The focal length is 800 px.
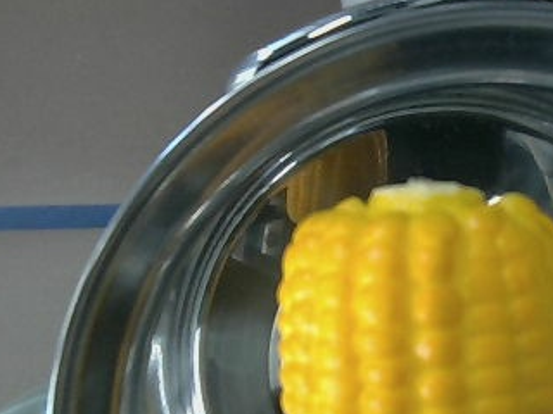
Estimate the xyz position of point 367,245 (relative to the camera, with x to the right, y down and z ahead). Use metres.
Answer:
(0.013, 0.006, 0.117)

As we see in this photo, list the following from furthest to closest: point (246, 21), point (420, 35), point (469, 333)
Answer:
1. point (246, 21)
2. point (420, 35)
3. point (469, 333)

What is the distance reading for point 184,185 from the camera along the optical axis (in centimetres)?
21.4

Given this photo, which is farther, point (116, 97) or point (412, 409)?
point (116, 97)

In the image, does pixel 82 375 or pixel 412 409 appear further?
pixel 82 375

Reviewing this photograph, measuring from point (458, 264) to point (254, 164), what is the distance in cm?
11.7

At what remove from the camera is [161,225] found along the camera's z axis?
0.217 meters

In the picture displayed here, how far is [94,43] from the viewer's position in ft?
1.109

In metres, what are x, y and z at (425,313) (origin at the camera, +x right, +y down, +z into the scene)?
(0.021, 0.015, 0.112)

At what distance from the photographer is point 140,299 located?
0.222 meters

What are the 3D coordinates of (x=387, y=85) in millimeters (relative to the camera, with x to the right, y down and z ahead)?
(30, -33, 218)

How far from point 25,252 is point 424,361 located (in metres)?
0.267

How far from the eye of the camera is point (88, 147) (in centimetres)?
34.2

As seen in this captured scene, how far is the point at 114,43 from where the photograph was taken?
338mm

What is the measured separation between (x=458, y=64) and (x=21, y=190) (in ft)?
0.668

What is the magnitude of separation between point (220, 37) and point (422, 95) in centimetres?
13.0

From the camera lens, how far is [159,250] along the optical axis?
0.220 m

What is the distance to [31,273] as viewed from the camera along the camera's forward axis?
349 millimetres

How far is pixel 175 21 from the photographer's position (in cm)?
33.5

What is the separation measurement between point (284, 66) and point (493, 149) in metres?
0.123

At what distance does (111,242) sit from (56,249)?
0.145 m

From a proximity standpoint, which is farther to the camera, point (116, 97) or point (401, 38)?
point (116, 97)

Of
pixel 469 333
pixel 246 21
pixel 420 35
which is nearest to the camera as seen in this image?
pixel 469 333
